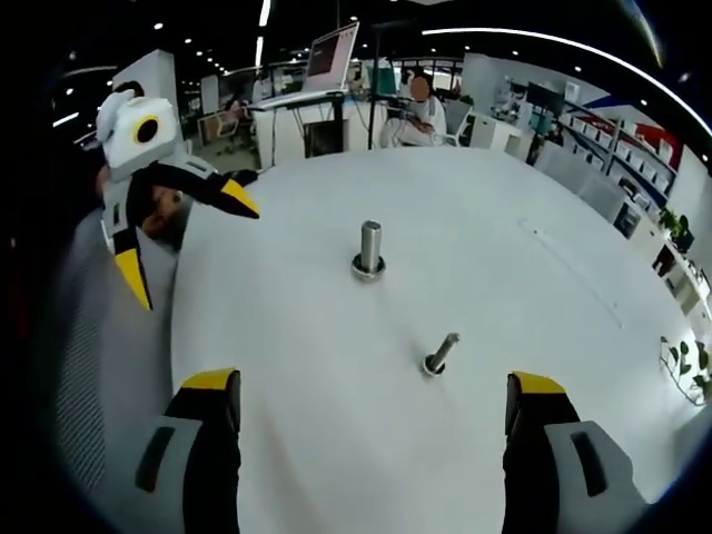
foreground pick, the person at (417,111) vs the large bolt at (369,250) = the large bolt
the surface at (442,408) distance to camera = 16 centimeters
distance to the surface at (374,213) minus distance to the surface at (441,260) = 7 centimeters
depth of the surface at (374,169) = 49 centimeters
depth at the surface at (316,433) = 15 centimeters
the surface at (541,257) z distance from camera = 31 centimeters
